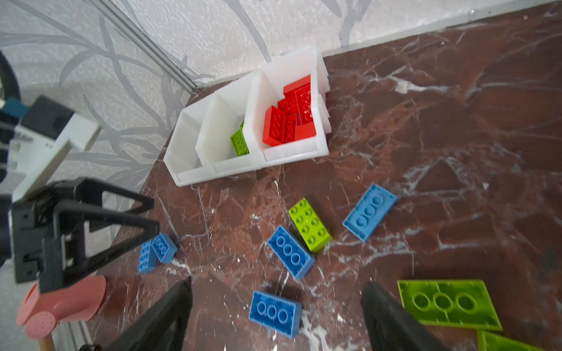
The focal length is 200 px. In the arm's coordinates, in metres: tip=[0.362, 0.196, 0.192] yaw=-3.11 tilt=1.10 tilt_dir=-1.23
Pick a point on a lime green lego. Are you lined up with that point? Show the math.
Lime green lego: at (442, 302)
Going straight down, the gripper lands at: (353, 298)
Error right in the picture ≈ 0.079 m
Error up in the picture ≈ -0.005 m
Picture right, in the arm's axes = (cos(yaw), sin(yaw)) = (cos(-3.11), sin(-3.11)) = (-1.000, -0.032)
Picture up, in the arm's axes = (-sin(yaw), cos(yaw)) = (0.032, -1.000)
Move = error right × picture right + error up × picture up = 0.079 × (-1.000, -0.032) + (-0.005) × (0.032, -1.000) = (-0.079, 0.002) m
Target = tip + move = (0.362, 0.196) + (-0.079, 0.002) = (0.283, 0.198) m
Length of the move = √((-0.079)² + 0.002²) = 0.079 m
Lined up (within 0.02 m)? 0.079 ≥ 0.02, so no
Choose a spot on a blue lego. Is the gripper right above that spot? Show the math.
Blue lego: at (361, 221)
Going straight down, the gripper lands at: (353, 298)
Error right in the picture ≈ 0.028 m
Error up in the picture ≈ 0.078 m
Picture right, in the arm's axes = (cos(yaw), sin(yaw)) = (cos(-3.11), sin(-3.11)) = (-1.000, -0.032)
Picture up, in the arm's axes = (-sin(yaw), cos(yaw)) = (0.032, -1.000)
Move = error right × picture right + error up × picture up = 0.028 × (-1.000, -0.032) + 0.078 × (0.032, -1.000) = (-0.026, -0.079) m
Target = tip + move = (0.362, 0.196) + (-0.026, -0.079) = (0.336, 0.117) m
Length of the move = √((-0.026)² + (-0.079)²) = 0.083 m
Lined up (within 0.02 m)? 0.083 ≥ 0.02, so no
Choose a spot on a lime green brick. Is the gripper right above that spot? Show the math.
Lime green brick: at (238, 143)
Going straight down, the gripper lands at: (353, 298)
Error right in the picture ≈ -0.180 m
Error up in the picture ≈ 0.282 m
Picture right, in the arm's axes = (cos(yaw), sin(yaw)) = (cos(-3.11), sin(-3.11)) = (-1.000, -0.032)
Picture up, in the arm's axes = (-sin(yaw), cos(yaw)) = (0.032, -1.000)
Move = error right × picture right + error up × picture up = -0.180 × (-1.000, -0.032) + 0.282 × (0.032, -1.000) = (0.189, -0.276) m
Target = tip + move = (0.362, 0.196) + (0.189, -0.276) = (0.551, -0.080) m
Length of the move = √(0.189² + (-0.276)²) = 0.335 m
Lined up (within 0.02 m)? 0.335 ≥ 0.02, so no
